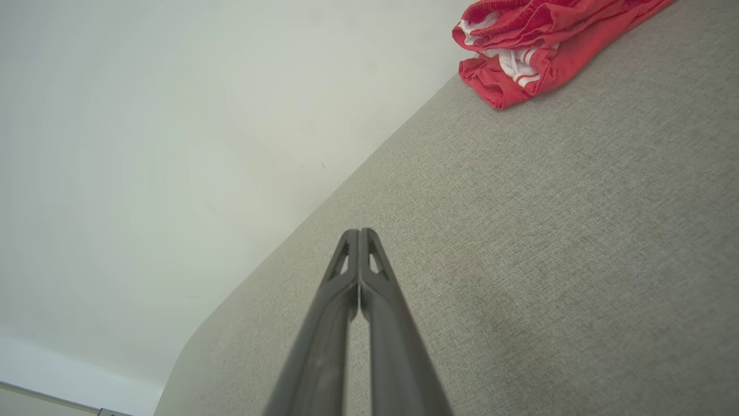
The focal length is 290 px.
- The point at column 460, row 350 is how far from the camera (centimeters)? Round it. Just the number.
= 17
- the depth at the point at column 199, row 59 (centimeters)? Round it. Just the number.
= 52
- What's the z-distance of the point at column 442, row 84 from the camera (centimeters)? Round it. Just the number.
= 58
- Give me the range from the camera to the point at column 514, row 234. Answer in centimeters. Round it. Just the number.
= 18
